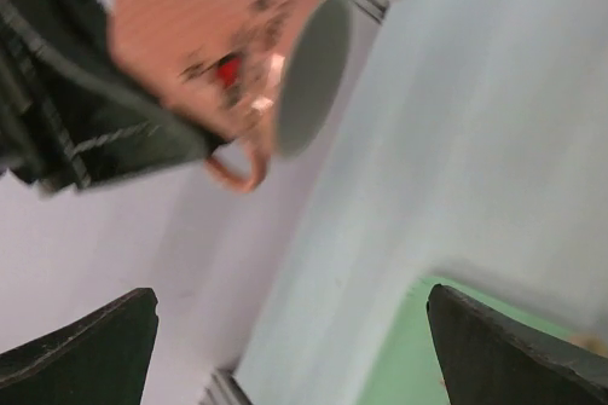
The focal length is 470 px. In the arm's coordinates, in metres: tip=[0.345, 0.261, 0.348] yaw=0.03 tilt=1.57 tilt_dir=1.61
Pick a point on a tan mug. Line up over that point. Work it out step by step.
Tan mug: at (239, 48)
Where the gripper would land: right of the picture
Offset right in the picture ~ 0.022 m, after correcting for the viewing angle (in raw pixels, the point is left of the landing spot)
Offset up in the picture ~ 0.076 m
Picture right, in the arm's axes = (cos(yaw), sin(yaw)) = (cos(0.03), sin(0.03)) = (1.000, 0.030)
Picture up, in the arm's axes = (-sin(yaw), cos(yaw)) = (-0.030, 1.000)
Move = offset right * picture right + offset up * picture up = 0.022 * (1.000, 0.030) + 0.076 * (-0.030, 1.000) = (0.020, 0.077) m
New position = tip + move = (0.345, 0.261) + (0.020, 0.077) = (0.365, 0.338) m
Length of the move = sqrt(0.020**2 + 0.077**2) = 0.080 m
Lined up before moving (within 0.02 m)? 0.080 >= 0.02, so no
